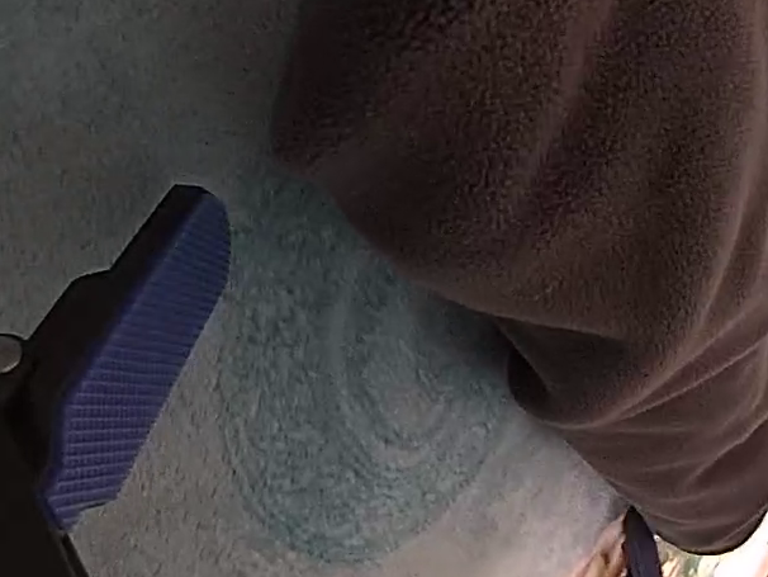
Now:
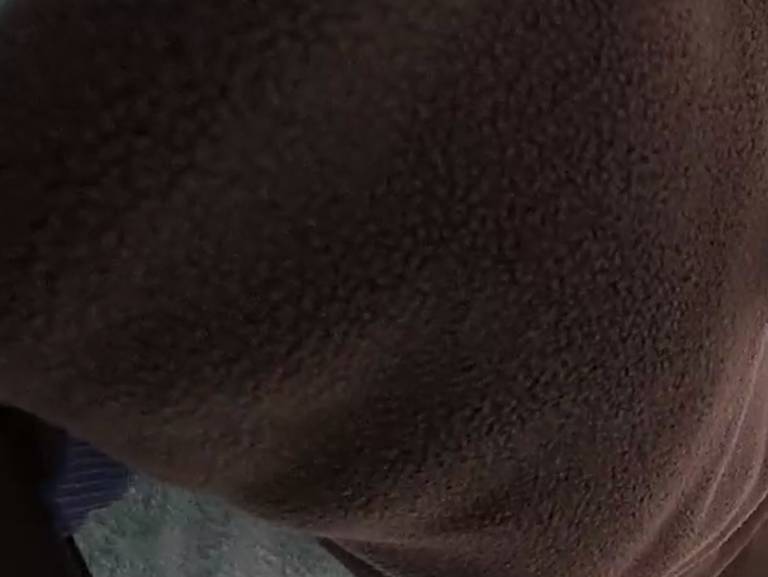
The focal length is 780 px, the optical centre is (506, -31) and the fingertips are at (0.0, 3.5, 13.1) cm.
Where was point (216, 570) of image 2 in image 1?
[368, 358]
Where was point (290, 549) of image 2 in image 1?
[423, 348]
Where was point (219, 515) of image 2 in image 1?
[376, 298]
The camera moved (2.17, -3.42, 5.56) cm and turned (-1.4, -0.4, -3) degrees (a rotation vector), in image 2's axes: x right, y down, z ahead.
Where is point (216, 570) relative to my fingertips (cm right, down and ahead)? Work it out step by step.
Same point in image 1: (368, 358)
Lens distortion: too large to triangulate
Depth by eye ~ 11.5 cm
Right of the camera ~ -5.9 cm
Down from the camera ~ 12.2 cm
From the fingertips = (right, down, depth) - fingertips = (-5.9, 12.2, 11.5) - (0.0, 3.5, 13.1) = (-5.9, 8.7, -1.6) cm
Between the fingers? no
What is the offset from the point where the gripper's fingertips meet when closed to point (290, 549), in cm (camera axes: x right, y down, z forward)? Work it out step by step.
Same point in image 1: (423, 348)
Lens distortion: too large to triangulate
Depth by eye ~ 13.2 cm
Right of the camera ~ -4.8 cm
Down from the camera ~ 12.8 cm
From the fingertips = (right, down, depth) - fingertips = (-4.8, 12.8, 13.2) - (0.0, 3.5, 13.1) = (-4.8, 9.3, 0.1) cm
Between the fingers? no
